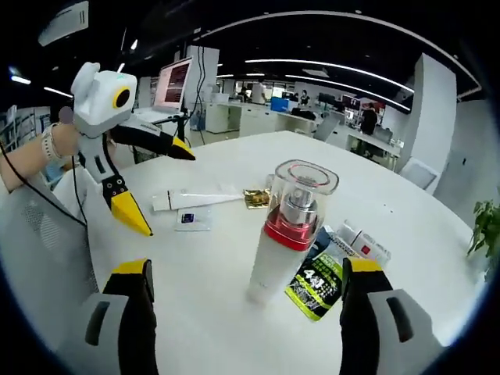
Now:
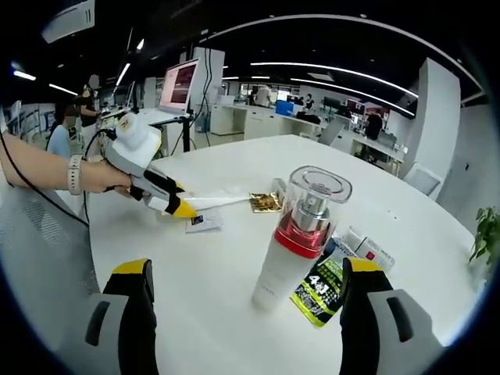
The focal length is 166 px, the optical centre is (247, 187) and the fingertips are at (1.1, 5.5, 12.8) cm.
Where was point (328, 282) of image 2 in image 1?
[323, 276]
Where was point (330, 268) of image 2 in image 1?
[325, 262]
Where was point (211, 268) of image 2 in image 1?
[206, 264]
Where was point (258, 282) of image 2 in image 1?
[252, 277]
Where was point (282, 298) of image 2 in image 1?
[275, 292]
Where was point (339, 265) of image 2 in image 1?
[334, 259]
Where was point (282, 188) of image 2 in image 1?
[272, 183]
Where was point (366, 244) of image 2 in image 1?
[361, 237]
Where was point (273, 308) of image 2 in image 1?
[267, 302]
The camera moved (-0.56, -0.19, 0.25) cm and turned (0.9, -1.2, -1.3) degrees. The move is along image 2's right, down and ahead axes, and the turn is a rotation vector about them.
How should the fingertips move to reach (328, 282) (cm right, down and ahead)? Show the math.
Match in image 1: (323, 276)
Lens distortion: too large to triangulate
Estimated depth ≈ 18.7 cm
Right of the camera ≈ 11.6 cm
Down from the camera ≈ 13.5 cm
From the fingertips = (right, down, depth) - fingertips = (11.6, 13.5, 18.7) - (1.1, 5.5, 12.8) = (10.5, 8.0, 5.9) cm
Between the fingers? no
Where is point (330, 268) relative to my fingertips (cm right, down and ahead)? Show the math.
Match in image 1: (325, 262)
Lens distortion: too large to triangulate
Estimated depth ≈ 20.8 cm
Right of the camera ≈ 12.6 cm
Down from the camera ≈ 12.3 cm
From the fingertips = (right, down, depth) - fingertips = (12.6, 12.3, 20.8) - (1.1, 5.5, 12.8) = (11.5, 6.8, 8.0) cm
Between the fingers? no
